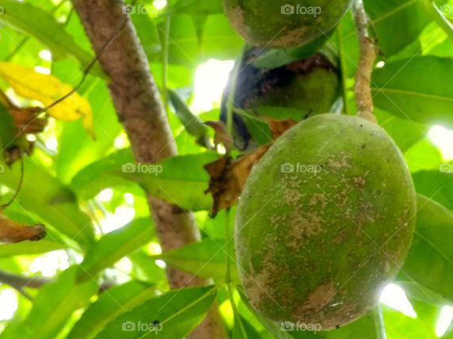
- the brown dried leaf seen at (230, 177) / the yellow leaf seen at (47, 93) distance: 9.8 cm
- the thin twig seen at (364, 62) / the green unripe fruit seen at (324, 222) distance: 8.9 cm
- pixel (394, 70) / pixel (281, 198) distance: 11.9 cm
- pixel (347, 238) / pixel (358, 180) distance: 2.1 cm
